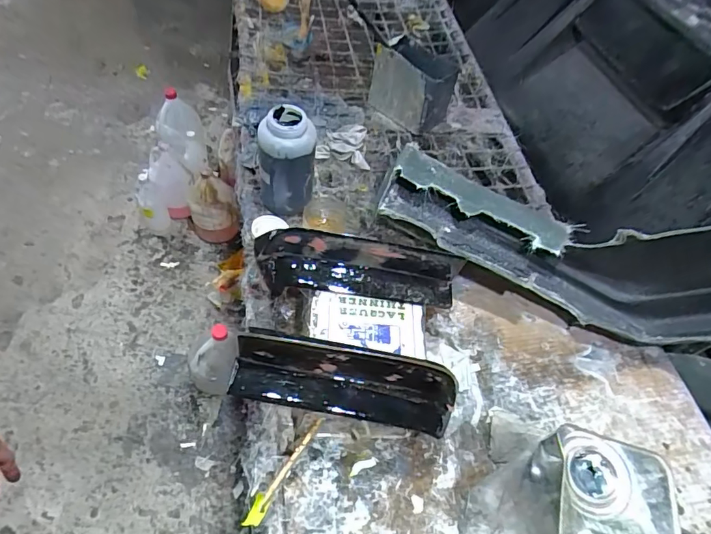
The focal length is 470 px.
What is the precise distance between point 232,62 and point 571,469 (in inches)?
80.92

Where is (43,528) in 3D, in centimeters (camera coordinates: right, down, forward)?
(-74.1, 62.0, 110.8)

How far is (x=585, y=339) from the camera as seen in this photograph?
0.763 m

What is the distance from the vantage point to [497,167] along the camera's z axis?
1008 mm

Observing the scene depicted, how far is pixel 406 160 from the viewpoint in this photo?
0.786 metres

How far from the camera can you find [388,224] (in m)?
0.851

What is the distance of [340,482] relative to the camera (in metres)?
0.589

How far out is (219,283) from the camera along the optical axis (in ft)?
4.471

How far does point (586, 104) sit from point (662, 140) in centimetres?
28.0

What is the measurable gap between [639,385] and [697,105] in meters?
1.029

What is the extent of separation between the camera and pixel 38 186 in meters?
1.679

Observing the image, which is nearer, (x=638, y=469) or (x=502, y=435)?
(x=638, y=469)

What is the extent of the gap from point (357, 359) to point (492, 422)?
27.1 cm

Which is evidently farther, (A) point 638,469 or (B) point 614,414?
(B) point 614,414

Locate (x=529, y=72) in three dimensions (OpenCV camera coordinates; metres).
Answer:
(0.670, -0.750, 1.802)

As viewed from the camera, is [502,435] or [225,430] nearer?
[502,435]

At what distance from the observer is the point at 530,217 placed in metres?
0.740

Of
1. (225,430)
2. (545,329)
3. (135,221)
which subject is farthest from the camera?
(135,221)

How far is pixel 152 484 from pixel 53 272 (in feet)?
2.478

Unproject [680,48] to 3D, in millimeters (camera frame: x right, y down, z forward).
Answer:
(944, -634, 1355)

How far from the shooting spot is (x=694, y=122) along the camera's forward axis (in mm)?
1326

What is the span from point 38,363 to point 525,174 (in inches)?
54.80

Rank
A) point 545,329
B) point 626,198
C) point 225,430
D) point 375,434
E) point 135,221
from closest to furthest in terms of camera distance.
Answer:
point 375,434
point 545,329
point 225,430
point 626,198
point 135,221
